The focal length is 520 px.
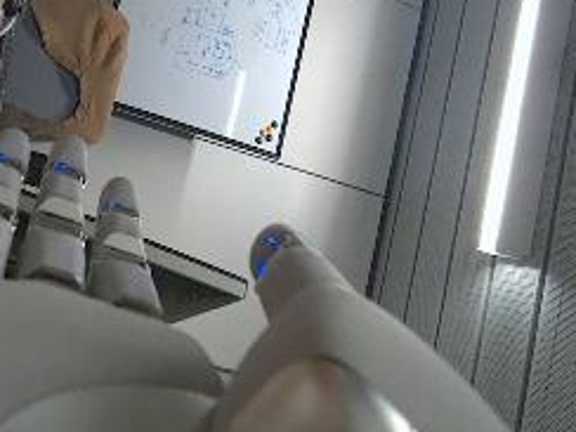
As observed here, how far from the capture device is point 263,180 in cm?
243.9

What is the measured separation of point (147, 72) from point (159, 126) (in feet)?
0.659

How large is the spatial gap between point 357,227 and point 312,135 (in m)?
0.446

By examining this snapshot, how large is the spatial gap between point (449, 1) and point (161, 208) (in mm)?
1550

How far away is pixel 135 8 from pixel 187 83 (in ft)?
1.115

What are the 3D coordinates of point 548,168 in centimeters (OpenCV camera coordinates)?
(79.2, -15.4, 192.3)

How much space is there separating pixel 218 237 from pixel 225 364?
0.520m

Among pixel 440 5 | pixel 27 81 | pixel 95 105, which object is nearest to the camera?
pixel 27 81

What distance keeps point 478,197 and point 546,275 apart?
14.96 inches

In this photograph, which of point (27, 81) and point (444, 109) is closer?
point (27, 81)

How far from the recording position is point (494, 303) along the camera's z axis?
6.589ft

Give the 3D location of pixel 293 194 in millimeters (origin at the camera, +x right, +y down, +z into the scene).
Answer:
(6, -96, 2490)

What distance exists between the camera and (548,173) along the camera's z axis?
1.923m

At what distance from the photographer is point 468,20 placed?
239.0 cm

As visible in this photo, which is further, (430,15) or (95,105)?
(430,15)

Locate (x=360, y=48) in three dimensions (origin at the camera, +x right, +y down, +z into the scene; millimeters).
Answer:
(317, -740, 2572)

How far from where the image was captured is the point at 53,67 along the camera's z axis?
1445mm

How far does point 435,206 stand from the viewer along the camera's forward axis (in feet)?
7.670

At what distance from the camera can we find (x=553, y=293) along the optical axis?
182.6 centimetres

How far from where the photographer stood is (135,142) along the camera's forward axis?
7.337 ft

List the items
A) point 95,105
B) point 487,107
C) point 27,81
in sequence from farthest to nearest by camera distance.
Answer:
point 487,107, point 95,105, point 27,81

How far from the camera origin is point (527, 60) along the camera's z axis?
6.216ft
